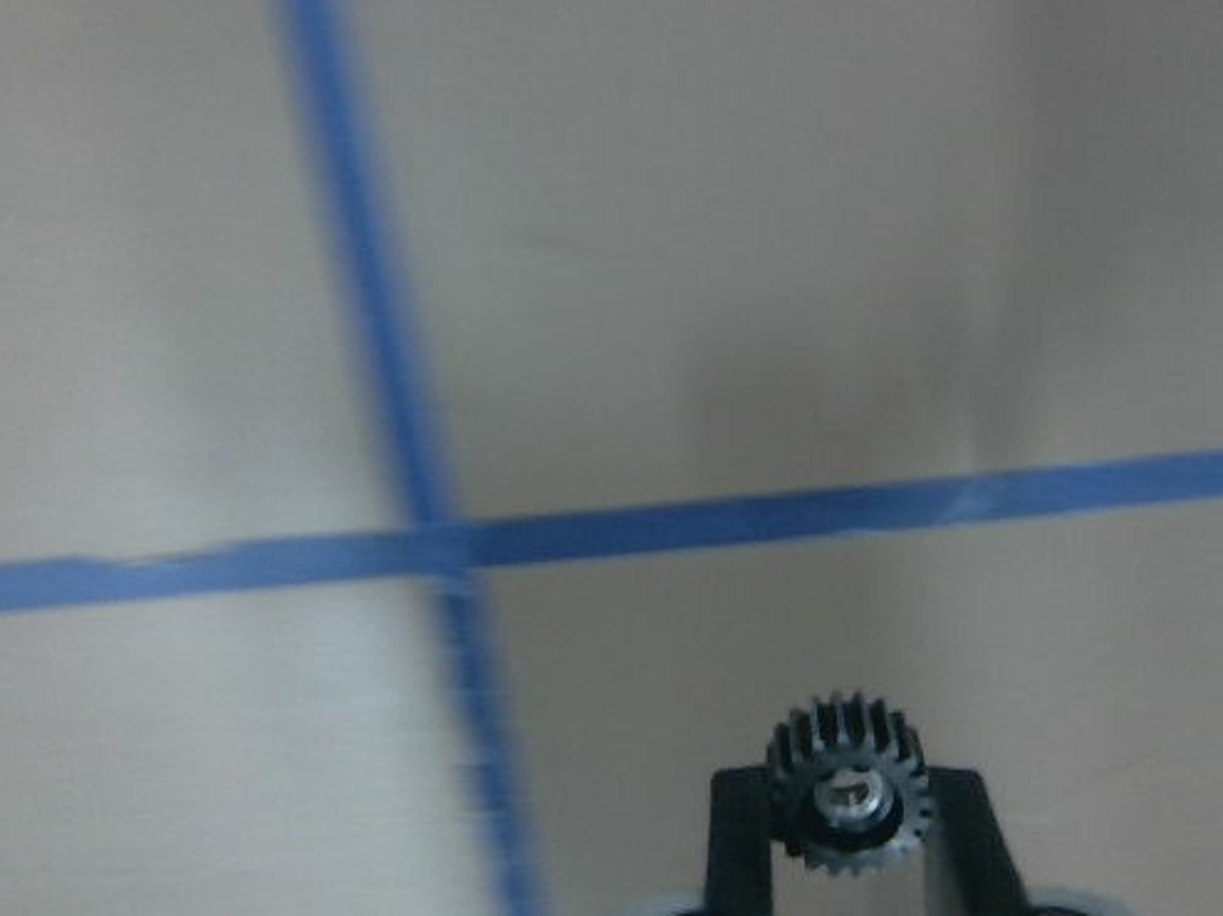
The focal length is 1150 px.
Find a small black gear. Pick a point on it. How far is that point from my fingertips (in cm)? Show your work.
Where the fingertips would meet: at (845, 842), depth: about 16.0 cm
Small black gear: at (852, 790), depth: about 15.3 cm
Forward = object depth - fingertip depth = 15.3 - 16.0 = -0.7 cm
Right of the fingertips: about 0.0 cm
Down from the fingertips: about -1.0 cm
Total distance = sqrt(forward^2 + right^2 + down^2) = sqrt((-0.7)^2 + 0.0^2 + (-1.0)^2) = 1.2 cm
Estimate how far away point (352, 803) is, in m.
0.25
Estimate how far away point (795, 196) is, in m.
0.22
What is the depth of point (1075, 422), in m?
0.23
